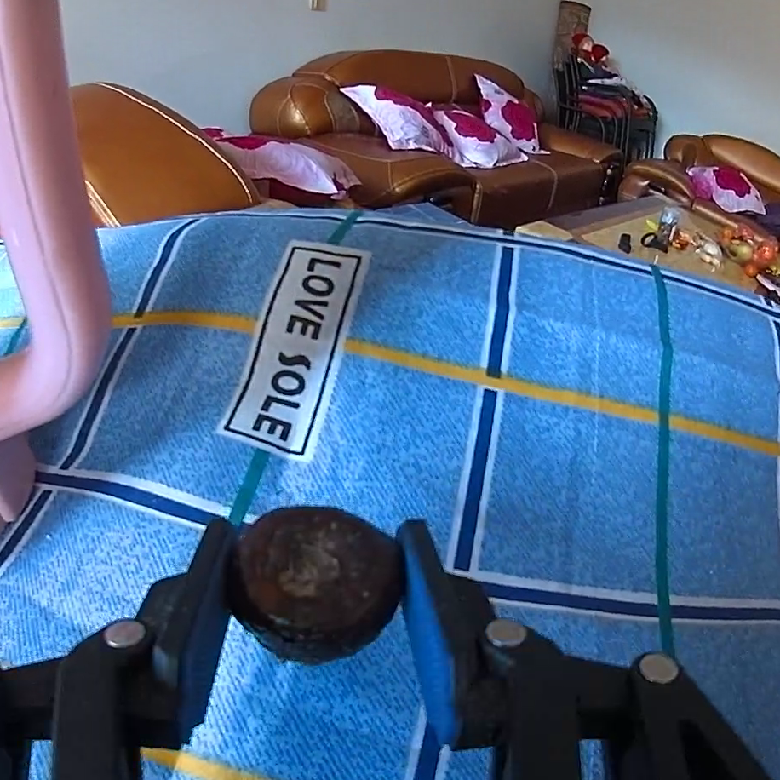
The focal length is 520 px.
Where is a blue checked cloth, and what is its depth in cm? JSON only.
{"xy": [569, 451], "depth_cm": 18.3}
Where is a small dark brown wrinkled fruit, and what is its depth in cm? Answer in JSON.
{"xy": [315, 582], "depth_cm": 9.7}
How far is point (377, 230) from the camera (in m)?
0.235
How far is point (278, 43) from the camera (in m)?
1.966
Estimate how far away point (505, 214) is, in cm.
201.1
